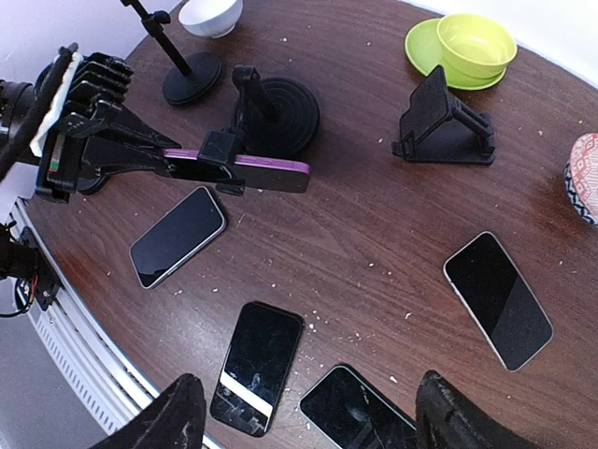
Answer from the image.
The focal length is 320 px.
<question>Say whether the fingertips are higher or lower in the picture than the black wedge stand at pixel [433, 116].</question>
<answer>Lower.</answer>
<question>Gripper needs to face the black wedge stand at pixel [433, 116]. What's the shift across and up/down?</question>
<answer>0.125 meters to the right, 0.069 meters up.</answer>
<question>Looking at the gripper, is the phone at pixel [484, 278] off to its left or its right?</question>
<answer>Right.</answer>
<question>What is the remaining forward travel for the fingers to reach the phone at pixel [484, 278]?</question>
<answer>0.182 meters.</answer>
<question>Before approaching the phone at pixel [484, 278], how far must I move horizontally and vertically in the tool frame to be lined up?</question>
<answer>0.186 meters to the right, 0.083 meters down.</answer>
